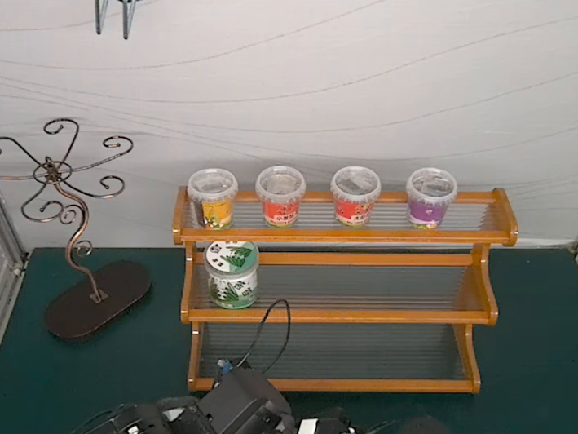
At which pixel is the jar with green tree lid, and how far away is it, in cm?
(232, 264), 89.4 cm
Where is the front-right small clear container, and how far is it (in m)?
(430, 189), 0.842 m
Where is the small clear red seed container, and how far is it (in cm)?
(280, 189), 83.7 cm
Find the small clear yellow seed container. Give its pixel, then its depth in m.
(213, 190), 0.828 m
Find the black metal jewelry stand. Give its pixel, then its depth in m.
(113, 287), 1.156 m
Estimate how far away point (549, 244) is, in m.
1.283
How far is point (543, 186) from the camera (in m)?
1.149
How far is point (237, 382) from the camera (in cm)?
51.8
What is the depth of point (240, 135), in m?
1.105
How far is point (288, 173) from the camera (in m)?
0.861
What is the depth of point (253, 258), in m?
0.911
